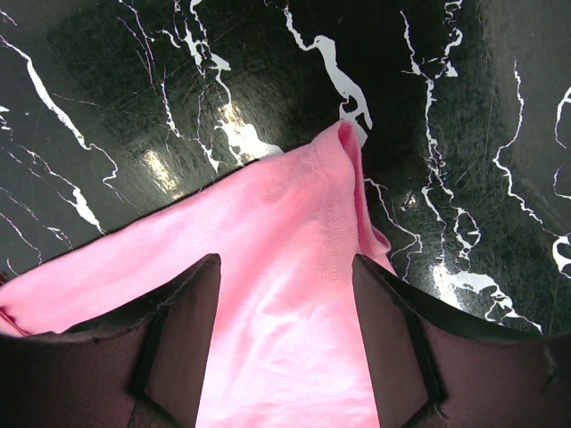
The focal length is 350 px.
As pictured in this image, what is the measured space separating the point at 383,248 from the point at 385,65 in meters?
0.09

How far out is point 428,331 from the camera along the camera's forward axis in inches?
2.83

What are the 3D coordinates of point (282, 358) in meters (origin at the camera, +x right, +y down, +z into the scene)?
(-0.005, 0.108, 0.269)

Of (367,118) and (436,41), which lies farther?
(367,118)

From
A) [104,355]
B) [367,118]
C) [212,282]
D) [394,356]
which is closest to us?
[104,355]

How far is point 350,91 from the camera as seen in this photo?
0.15 m

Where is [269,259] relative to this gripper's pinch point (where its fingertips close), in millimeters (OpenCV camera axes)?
(-10, 6, 60)

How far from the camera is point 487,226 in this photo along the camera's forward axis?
177mm

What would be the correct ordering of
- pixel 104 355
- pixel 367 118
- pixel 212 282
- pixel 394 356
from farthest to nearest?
pixel 367 118
pixel 212 282
pixel 394 356
pixel 104 355

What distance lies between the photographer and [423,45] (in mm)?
137

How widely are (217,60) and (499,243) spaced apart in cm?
16.7

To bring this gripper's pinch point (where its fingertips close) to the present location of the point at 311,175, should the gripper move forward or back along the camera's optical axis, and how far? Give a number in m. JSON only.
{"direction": "forward", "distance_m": 0.020}

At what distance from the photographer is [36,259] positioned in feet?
0.86

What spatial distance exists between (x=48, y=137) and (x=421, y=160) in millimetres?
202

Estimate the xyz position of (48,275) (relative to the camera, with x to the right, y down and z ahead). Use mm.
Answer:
(-184, 44, 264)

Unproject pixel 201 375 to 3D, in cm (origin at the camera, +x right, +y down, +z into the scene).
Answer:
(-3.0, 5.4, 11.9)

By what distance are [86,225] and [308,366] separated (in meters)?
0.19

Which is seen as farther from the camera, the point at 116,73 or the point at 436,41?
the point at 116,73

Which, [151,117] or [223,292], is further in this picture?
[223,292]

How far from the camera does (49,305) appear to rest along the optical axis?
0.28 metres

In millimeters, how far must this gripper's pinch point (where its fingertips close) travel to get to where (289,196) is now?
43

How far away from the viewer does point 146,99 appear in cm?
17.2

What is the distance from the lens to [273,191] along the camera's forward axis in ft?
0.59

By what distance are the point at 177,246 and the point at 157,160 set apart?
0.06 meters

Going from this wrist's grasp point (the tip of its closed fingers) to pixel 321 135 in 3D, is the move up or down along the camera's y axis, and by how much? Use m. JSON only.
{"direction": "up", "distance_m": 0.056}

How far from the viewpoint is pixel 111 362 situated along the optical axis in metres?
0.06

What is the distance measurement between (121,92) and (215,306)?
0.380ft
